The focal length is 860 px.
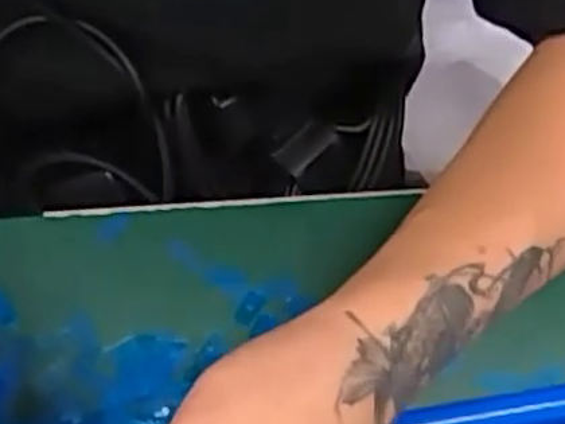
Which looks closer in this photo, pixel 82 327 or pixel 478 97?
pixel 82 327

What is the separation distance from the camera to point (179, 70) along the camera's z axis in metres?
0.410

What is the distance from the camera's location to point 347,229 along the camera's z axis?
14.58 inches

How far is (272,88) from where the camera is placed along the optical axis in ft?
1.413

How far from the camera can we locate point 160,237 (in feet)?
1.219

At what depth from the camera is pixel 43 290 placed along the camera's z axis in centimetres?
35.9

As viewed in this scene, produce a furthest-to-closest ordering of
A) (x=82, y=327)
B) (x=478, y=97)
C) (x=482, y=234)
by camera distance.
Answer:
(x=478, y=97) > (x=82, y=327) > (x=482, y=234)

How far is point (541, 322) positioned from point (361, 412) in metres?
0.150

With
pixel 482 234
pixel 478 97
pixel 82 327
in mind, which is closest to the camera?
pixel 482 234

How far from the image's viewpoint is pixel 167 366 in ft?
1.151

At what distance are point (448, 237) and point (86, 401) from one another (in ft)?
0.525

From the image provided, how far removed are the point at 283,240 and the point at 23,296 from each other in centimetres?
11.2

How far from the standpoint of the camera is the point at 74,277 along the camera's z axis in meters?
0.362

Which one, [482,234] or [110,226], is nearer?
[482,234]

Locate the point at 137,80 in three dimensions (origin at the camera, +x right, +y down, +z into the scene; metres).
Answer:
(-0.066, -0.060, 0.398)

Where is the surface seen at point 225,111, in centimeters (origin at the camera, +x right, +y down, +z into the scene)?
(-2.9, -5.0, 43.4)

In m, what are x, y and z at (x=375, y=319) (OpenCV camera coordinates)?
(0.028, 0.033, 0.259)

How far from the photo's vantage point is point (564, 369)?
0.360 meters

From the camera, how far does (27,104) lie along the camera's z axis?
1.355 ft

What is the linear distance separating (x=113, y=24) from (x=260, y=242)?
0.114 metres

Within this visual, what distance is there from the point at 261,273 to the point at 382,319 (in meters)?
0.116
